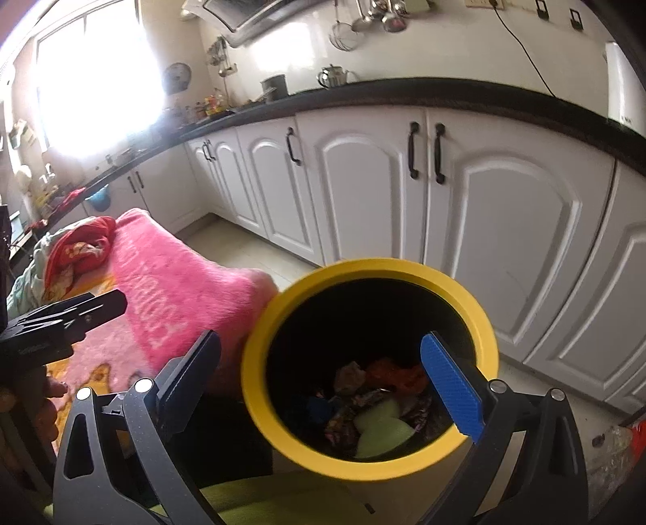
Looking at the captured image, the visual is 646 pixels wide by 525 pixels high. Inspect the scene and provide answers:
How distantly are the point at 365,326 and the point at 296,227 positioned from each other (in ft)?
2.204

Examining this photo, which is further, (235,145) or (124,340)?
(235,145)

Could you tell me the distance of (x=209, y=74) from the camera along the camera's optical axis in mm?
1621

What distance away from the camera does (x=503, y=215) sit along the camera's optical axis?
39.0cm

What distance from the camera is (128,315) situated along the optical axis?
26.7 cm

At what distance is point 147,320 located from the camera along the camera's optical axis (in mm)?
253

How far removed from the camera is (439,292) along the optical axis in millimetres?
288

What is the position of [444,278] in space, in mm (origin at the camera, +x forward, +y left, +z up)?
(287, -157, -16)

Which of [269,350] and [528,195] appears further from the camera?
[528,195]

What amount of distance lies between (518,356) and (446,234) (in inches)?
16.90

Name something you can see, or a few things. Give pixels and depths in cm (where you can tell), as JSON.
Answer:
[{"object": "white cabinets", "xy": [505, 226], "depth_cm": 39.7}, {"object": "orange scrap", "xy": [398, 374], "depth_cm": 37.6}, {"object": "plastic bag", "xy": [614, 448]}, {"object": "yellow-rimmed bin", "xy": [283, 315], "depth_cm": 30.7}]

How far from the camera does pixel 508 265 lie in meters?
0.430

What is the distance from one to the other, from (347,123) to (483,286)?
521 millimetres

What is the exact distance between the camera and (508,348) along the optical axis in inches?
20.70

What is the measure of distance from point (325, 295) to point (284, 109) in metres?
0.593

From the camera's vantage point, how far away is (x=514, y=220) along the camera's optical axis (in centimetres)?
37.4

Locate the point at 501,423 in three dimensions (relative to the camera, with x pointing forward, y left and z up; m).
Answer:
(0.046, -0.052, -0.046)

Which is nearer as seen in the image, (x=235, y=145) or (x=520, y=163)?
(x=520, y=163)
